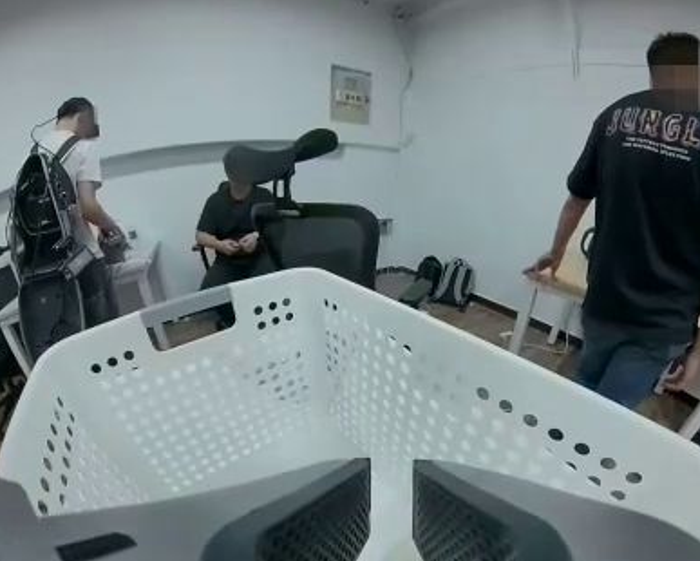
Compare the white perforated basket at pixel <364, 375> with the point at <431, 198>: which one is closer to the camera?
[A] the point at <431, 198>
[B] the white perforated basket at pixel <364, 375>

B

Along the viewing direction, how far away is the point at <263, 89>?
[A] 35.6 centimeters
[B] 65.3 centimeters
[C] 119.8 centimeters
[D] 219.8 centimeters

D

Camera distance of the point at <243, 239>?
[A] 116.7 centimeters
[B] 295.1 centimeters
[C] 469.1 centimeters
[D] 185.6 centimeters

D

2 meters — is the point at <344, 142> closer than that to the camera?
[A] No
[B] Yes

A

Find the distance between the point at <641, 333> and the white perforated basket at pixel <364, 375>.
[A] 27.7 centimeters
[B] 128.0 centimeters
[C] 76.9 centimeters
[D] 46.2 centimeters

C

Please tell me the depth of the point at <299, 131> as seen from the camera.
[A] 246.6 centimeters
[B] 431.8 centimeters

A

